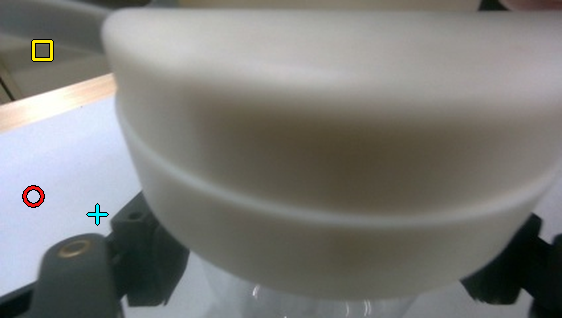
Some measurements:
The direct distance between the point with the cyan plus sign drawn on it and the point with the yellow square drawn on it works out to 129.3 centimeters.
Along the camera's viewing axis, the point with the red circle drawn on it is 16.0 centimeters out.
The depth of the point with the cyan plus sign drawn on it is 15.3 centimeters.
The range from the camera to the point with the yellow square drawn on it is 107.2 centimeters.
